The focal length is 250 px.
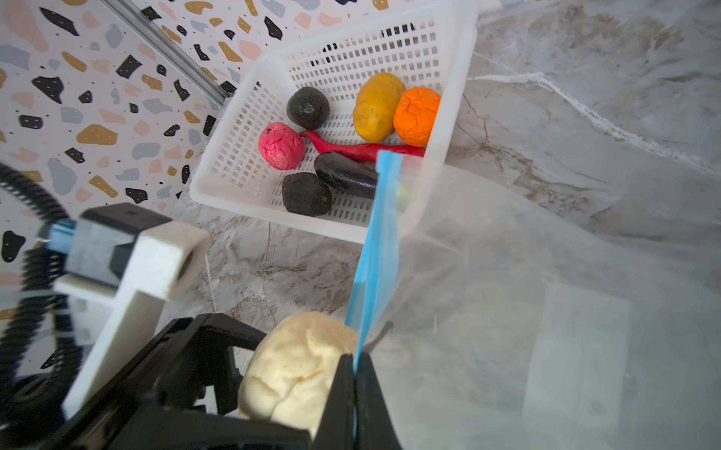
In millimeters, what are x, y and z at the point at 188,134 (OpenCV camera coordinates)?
(-439, -216, 665)

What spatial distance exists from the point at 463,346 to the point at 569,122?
239 mm

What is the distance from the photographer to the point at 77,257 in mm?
107

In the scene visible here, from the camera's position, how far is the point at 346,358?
0.289 feet

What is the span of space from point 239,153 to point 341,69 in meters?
0.201

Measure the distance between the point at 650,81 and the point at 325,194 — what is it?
1.137 ft

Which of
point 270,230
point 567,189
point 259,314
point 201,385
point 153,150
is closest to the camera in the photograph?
point 201,385

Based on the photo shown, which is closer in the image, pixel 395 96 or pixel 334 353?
pixel 334 353

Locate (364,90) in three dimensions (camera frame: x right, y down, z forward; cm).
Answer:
(1.3, -15.9, 32.5)

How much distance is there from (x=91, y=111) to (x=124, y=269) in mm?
644

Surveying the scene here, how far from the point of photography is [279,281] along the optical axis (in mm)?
361

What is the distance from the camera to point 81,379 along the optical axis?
0.108m

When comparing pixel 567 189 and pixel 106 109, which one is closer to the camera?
pixel 567 189

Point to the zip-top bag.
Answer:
[507,273]

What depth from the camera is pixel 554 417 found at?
0.188m

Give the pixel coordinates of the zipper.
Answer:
[380,233]

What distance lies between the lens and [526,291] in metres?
0.225

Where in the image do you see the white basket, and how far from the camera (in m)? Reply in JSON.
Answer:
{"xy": [273, 216], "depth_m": 0.260}

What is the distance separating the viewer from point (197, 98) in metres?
0.677

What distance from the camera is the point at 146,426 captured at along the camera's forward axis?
104 millimetres
